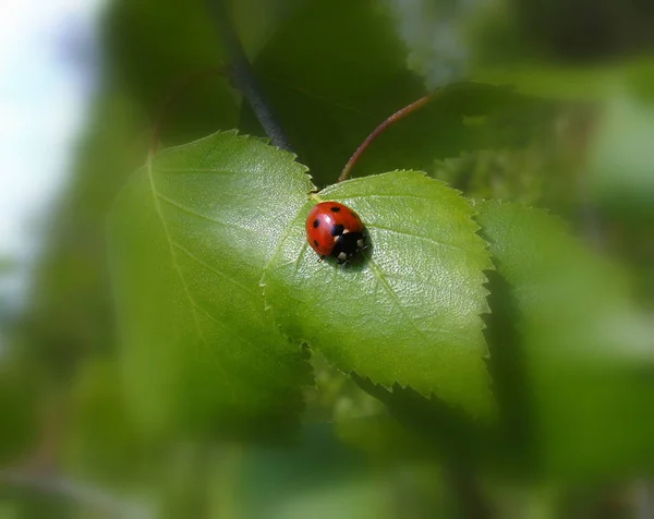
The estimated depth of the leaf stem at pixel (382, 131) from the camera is 10 centimetres.
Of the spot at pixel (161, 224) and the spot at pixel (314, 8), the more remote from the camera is the spot at pixel (314, 8).
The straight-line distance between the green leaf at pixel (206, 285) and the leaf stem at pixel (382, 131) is 3 centimetres.
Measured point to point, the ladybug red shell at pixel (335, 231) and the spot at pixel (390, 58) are 5 centimetres apart.
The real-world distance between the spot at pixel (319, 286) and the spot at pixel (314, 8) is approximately 5 centimetres.
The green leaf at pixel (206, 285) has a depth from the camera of 9 centimetres.
